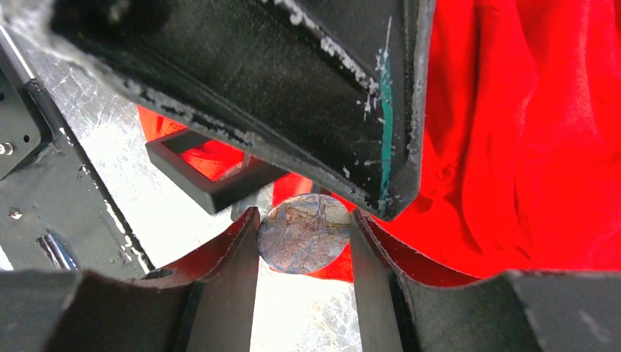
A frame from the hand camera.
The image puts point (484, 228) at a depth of 16.8 cm.
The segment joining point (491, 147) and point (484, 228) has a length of 5.2 cm.
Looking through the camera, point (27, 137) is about 25.0 cm away.
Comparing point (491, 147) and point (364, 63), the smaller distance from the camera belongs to point (364, 63).
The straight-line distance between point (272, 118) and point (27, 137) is 28.8 cm.
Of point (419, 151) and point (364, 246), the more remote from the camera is point (364, 246).
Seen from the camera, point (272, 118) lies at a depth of 6.2 cm.
